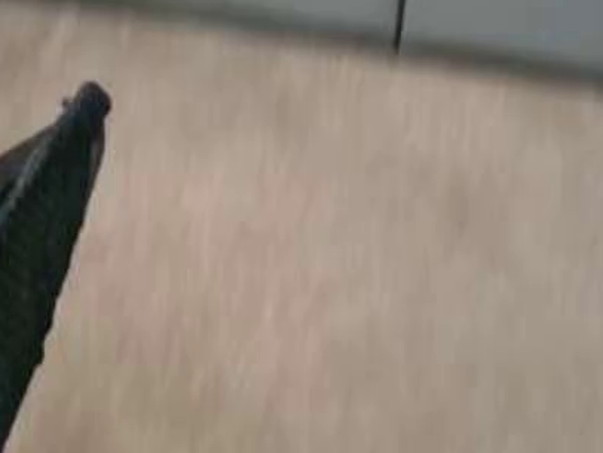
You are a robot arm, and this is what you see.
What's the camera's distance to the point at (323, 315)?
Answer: 456 mm
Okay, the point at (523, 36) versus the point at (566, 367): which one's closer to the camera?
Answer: the point at (566, 367)
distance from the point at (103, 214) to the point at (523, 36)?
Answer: 482 mm
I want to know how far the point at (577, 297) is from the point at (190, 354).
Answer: 250 mm
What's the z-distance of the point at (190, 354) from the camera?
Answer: 430 mm
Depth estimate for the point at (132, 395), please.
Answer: 410 mm
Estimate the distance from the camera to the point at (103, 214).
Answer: 504 mm
